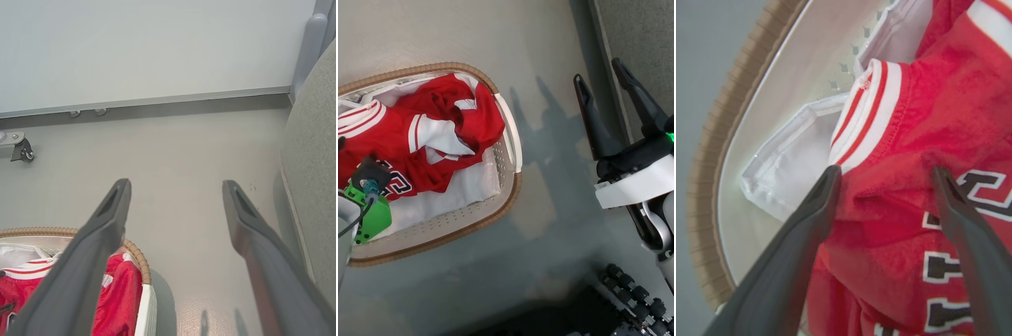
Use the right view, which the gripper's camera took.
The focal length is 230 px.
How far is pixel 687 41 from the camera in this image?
1.257 ft

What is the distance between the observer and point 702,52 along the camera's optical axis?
36.6 centimetres

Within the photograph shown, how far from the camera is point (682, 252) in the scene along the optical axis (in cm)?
37.7

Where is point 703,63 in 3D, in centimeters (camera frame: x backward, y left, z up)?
(-36.5, 20.8, 15.7)

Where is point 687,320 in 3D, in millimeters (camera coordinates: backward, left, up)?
(-373, 232, -228)

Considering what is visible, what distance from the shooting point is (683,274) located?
1.232ft

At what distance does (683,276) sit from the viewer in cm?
37.6

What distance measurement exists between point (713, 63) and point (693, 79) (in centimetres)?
4.4

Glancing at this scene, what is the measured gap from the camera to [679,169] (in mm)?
381

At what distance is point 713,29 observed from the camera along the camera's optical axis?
358 millimetres

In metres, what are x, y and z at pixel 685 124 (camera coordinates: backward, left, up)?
(-0.377, 0.236, 0.067)

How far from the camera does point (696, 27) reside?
0.374m

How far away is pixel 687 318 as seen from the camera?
37.3 cm
